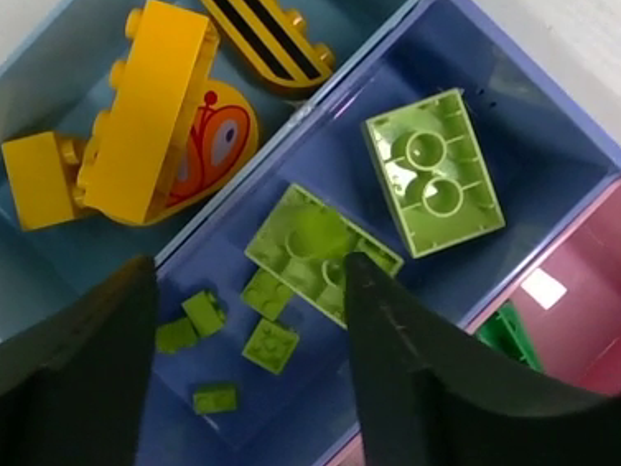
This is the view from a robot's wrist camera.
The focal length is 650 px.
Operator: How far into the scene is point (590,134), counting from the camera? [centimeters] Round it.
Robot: 18 cm
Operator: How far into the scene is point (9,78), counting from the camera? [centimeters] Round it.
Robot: 18 cm
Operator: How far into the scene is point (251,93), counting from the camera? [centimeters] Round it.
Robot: 25 cm
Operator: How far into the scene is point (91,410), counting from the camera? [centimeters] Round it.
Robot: 9 cm
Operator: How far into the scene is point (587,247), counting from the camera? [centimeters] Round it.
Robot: 26 cm
